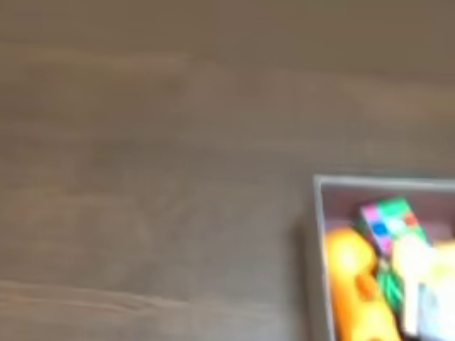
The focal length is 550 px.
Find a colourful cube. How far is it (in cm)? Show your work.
Position in the image: (387, 219)
Edge pixels: (363, 235), (416, 218)
Size in the image = √((416 - 363)² + (235 - 218)²) = 56 px
Real size ≈ 6.4 cm
Distance from the camera = focal length × real size / size in the image = 550 × 6.4 / 56 = 62.9 cm
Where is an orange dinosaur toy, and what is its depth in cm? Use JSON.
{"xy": [369, 333], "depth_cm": 53.8}
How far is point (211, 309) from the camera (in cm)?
60.4
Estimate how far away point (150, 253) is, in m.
0.639
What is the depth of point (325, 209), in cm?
64.7
